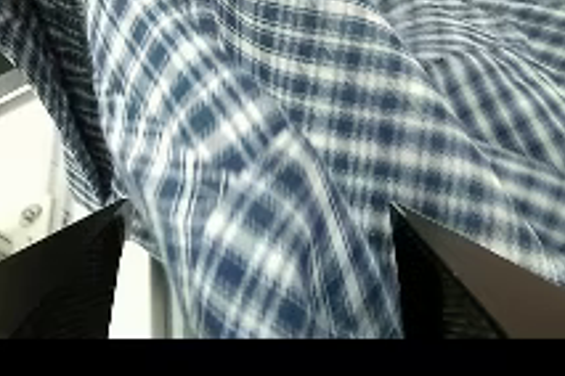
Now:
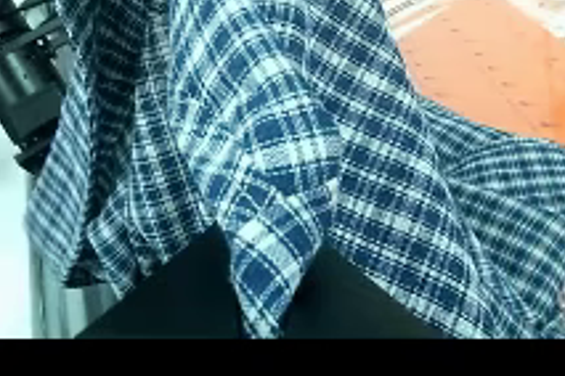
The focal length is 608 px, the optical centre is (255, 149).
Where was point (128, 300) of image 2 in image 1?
on the gripper
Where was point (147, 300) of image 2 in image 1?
on the gripper
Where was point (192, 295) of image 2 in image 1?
on the gripper
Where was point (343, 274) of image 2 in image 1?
on the gripper
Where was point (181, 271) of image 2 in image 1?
on the gripper
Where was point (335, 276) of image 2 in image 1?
on the gripper
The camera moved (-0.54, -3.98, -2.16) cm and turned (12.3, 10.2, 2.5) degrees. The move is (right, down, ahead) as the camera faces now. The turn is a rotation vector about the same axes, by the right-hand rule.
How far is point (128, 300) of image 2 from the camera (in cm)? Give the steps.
Same point in image 1: it moves with the camera, so can't triangulate
Depth ≈ 10.1 cm
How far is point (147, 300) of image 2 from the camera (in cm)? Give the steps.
Same point in image 1: it moves with the camera, so can't triangulate
Depth ≈ 10.0 cm
